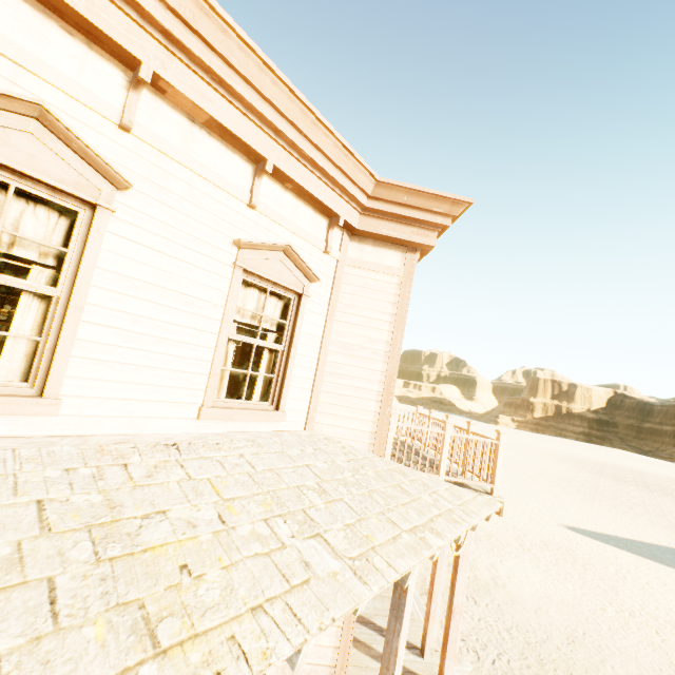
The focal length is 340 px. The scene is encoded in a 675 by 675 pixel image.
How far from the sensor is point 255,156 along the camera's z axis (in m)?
3.99

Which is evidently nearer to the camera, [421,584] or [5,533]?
[5,533]

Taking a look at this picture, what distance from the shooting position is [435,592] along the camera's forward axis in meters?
5.86

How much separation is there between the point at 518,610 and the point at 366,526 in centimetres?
834

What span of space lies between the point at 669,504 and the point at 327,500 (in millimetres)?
36165

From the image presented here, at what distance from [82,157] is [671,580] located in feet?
64.2

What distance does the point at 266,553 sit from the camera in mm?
2473

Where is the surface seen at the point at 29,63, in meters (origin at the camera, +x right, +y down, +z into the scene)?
(-2.32, -2.06, 2.54)

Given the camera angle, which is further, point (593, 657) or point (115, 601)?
point (593, 657)

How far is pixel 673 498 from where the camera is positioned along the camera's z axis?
96.6ft

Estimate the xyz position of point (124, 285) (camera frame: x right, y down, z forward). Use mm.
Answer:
(-1981, -487, 3146)

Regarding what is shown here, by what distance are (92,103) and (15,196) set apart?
1.00 metres

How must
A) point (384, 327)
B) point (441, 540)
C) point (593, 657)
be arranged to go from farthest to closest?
1. point (593, 657)
2. point (384, 327)
3. point (441, 540)

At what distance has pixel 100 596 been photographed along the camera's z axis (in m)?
1.76

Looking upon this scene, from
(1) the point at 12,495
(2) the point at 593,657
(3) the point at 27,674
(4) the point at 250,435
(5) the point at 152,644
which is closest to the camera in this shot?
(3) the point at 27,674

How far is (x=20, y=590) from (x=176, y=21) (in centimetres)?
425

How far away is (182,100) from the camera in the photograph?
3.31 metres

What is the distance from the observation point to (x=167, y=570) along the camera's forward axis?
6.70 feet

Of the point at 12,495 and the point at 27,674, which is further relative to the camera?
the point at 12,495

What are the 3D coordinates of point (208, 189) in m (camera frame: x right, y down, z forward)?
(-1.42, -1.62, 3.70)

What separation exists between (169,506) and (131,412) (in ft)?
3.79

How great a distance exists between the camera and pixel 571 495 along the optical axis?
22.9 meters

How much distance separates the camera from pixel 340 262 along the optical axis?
5.40 metres
